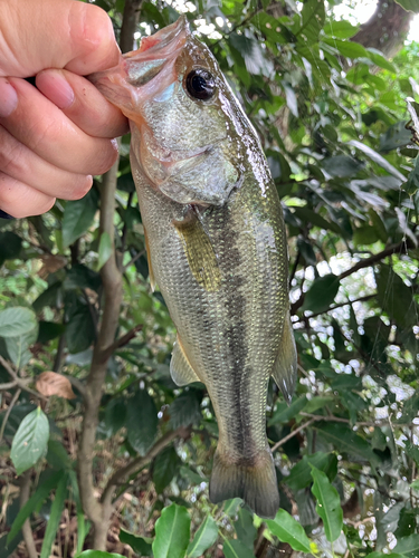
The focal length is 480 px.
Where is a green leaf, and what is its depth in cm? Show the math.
Position in the image: (327, 504)
Endpoints: (313, 465), (336, 538)
Span in the image = √((336 - 313)² + (538 - 465)²) = 77 px
True span ≈ 6.0 cm
Depth = focal length · true span / span in the image = 480 · 6.0 / 77 = 37.4 cm
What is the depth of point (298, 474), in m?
0.439
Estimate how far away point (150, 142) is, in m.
0.332
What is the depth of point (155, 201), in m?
0.347
